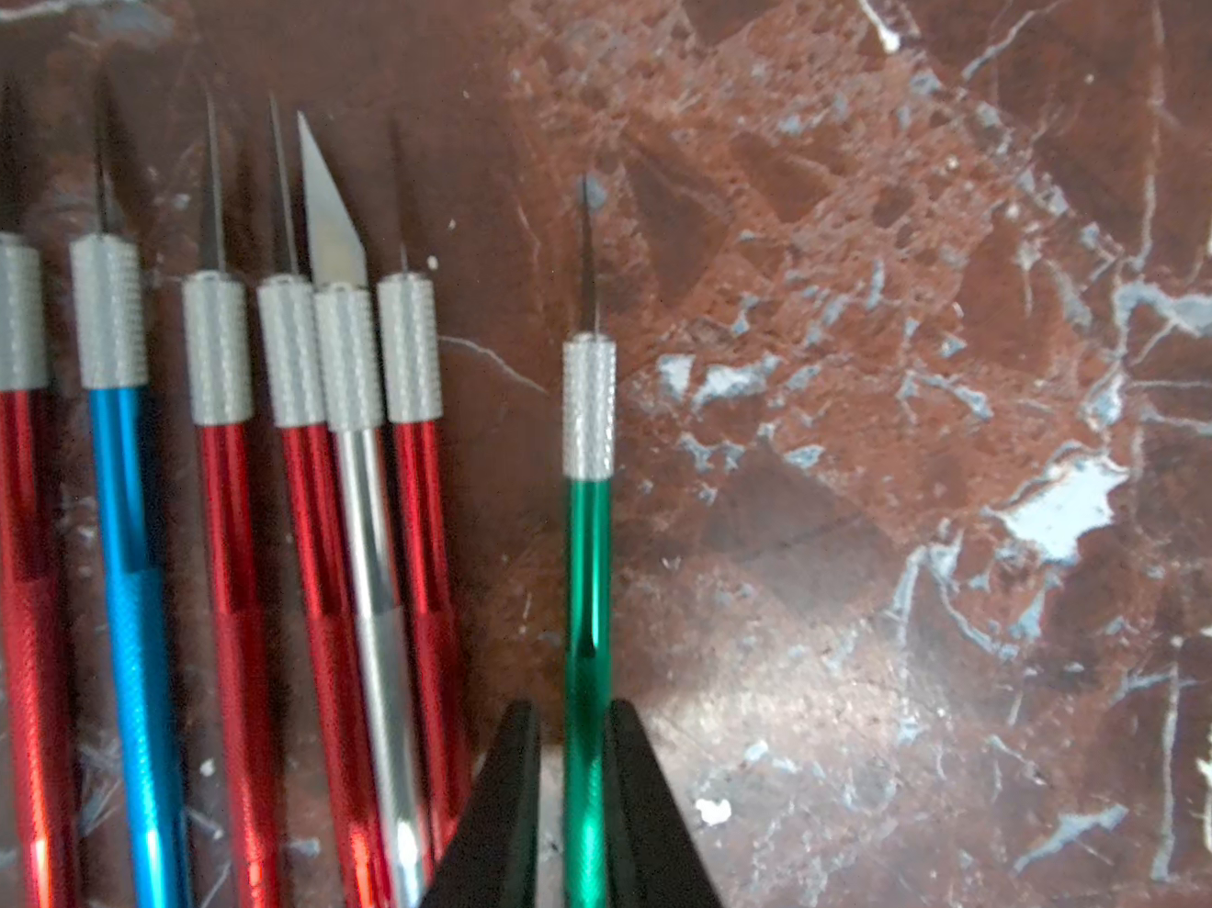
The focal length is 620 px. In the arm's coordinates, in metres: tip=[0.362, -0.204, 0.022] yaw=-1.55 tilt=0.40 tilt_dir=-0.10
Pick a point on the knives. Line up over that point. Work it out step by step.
Knives: pixel (232, 548)
Going straight down, the gripper lands at: (568, 710)
Offset right in the picture: about -0.051 m
Offset up in the picture: about 0.026 m
Picture right, in the arm's axes = (cos(yaw), sin(yaw)) = (cos(-1.55), sin(-1.55)) = (0.021, -1.000)
Picture up, in the arm's axes = (-sin(yaw), cos(yaw)) = (1.000, 0.021)
Move = offset right * picture right + offset up * picture up = -0.051 * (0.021, -1.000) + 0.026 * (1.000, 0.021) = (0.025, 0.052) m
Goal = tip + move = (0.362, -0.204) + (0.025, 0.052) = (0.387, -0.152) m
Distance to move = sqrt(0.025^2 + 0.052^2) = 0.058 m
Lined up before the move (within 0.02 m)? 0.058 >= 0.02, so no
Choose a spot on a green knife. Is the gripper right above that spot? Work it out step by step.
Green knife: pixel (590, 562)
Going straight down, the gripper lands at: (568, 710)
Offset right in the picture: about 0.003 m
Offset up in the picture: about 0.023 m
Picture right, in the arm's axes = (cos(yaw), sin(yaw)) = (cos(-1.55), sin(-1.55)) = (0.021, -1.000)
Picture up, in the arm's axes = (-sin(yaw), cos(yaw)) = (1.000, 0.021)
Move = offset right * picture right + offset up * picture up = 0.003 * (0.021, -1.000) + 0.023 * (1.000, 0.021) = (0.023, -0.003) m
Goal = tip + move = (0.362, -0.204) + (0.023, -0.003) = (0.385, -0.207) m
Distance to move = sqrt(0.023^2 + (-0.003)^2) = 0.023 m
Lined up (within 0.02 m)? 0.023 >= 0.02, so no
